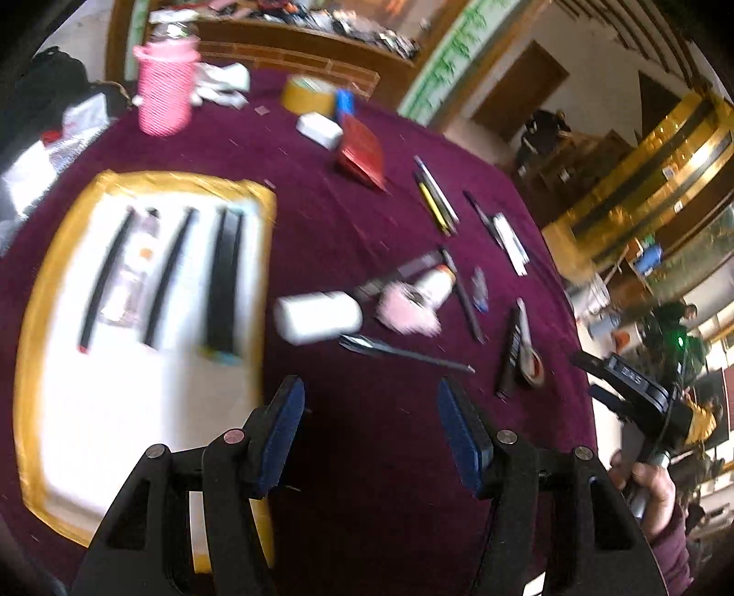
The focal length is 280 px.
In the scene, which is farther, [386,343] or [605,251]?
[605,251]

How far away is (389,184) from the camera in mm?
379

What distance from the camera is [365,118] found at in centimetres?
46.9

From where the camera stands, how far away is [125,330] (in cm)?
15.2

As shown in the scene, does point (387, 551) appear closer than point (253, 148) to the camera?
Yes

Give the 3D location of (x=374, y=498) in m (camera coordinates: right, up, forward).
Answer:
(0.005, -0.146, 0.184)

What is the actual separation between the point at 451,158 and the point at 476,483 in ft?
2.061

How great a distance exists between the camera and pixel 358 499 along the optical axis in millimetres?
179

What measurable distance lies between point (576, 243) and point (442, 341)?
217.9cm

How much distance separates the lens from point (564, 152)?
2.320 m

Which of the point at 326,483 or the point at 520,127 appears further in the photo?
the point at 520,127

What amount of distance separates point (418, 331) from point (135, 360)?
0.826 feet

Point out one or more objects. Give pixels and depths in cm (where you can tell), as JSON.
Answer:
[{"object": "red packet", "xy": [363, 154], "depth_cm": 33.8}, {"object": "pink cup", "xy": [165, 87]}, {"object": "orange cap", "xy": [447, 271], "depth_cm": 31.3}, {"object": "white cylinder", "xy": [319, 317], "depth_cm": 20.8}, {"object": "maroon tablecloth", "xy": [381, 482], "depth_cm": 19.2}, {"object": "yellow tape roll", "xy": [308, 94], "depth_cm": 36.1}]

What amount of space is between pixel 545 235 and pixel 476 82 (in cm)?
159.9

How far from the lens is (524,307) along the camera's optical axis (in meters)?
0.370

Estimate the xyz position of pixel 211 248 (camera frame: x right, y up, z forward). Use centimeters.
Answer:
(-13.0, 5.1, 20.4)

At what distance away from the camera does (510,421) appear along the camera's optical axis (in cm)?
27.3

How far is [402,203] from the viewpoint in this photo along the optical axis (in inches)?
14.54
